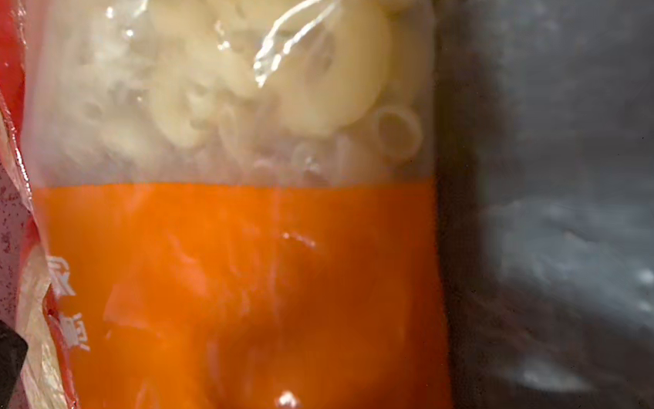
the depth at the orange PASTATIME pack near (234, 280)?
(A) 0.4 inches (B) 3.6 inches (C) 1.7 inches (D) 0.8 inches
(B) 3.6 inches
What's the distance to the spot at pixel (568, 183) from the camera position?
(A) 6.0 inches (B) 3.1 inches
(B) 3.1 inches
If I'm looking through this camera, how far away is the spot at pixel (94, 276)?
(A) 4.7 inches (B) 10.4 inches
(A) 4.7 inches
